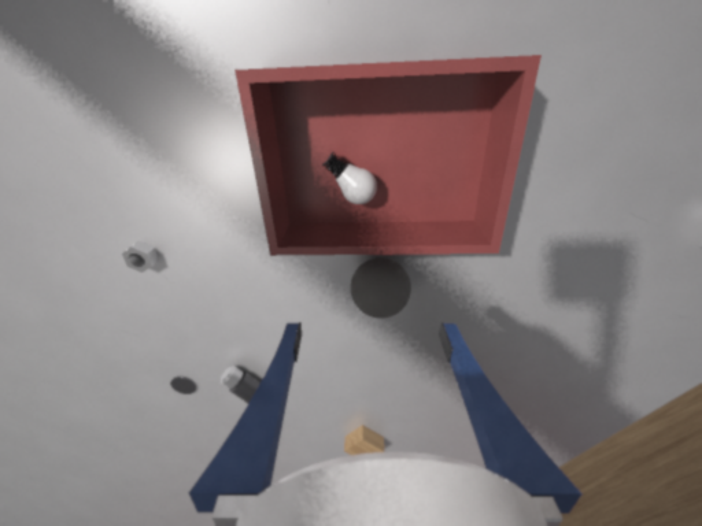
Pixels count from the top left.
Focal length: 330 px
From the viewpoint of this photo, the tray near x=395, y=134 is 0.195 m away.
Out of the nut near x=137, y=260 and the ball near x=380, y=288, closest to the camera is the ball.
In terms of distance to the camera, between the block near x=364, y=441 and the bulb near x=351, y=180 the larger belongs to the block.
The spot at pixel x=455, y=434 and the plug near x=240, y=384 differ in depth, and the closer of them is the plug near x=240, y=384.
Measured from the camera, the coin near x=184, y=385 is 0.325 m away.
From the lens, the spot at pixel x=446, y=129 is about 0.193 m away.
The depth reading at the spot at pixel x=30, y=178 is 0.224 m.
